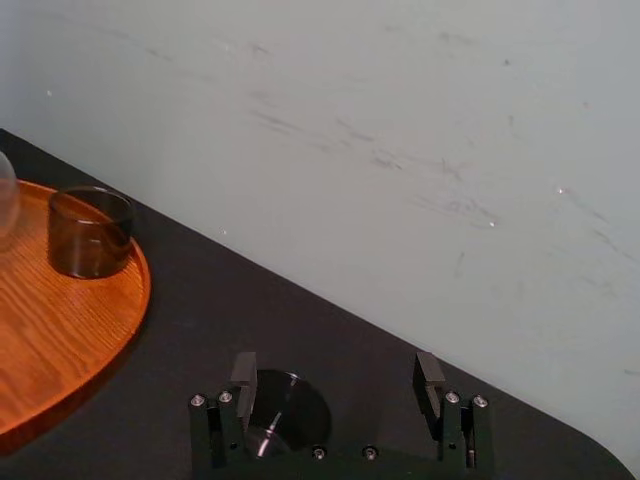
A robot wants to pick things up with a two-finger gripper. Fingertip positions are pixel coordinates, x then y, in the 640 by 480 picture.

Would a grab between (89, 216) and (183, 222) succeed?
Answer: No

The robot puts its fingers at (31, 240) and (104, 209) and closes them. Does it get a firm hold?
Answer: Yes

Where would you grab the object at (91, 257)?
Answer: [[31, 226], [143, 235]]

